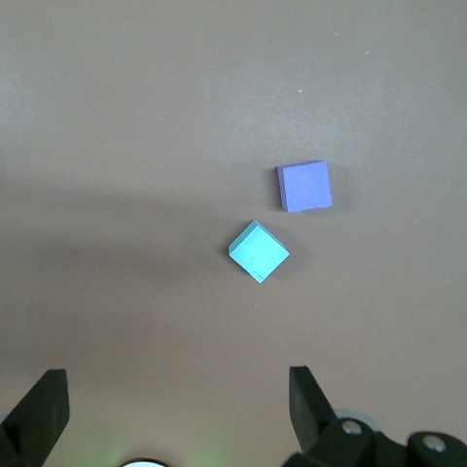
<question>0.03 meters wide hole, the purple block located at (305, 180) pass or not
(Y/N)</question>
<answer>N</answer>
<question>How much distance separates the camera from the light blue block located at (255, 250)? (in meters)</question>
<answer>0.524 meters</answer>
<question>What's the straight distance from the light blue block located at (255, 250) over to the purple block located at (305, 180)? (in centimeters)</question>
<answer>11.6 centimeters</answer>
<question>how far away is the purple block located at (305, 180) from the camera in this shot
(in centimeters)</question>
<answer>49.9 centimeters</answer>
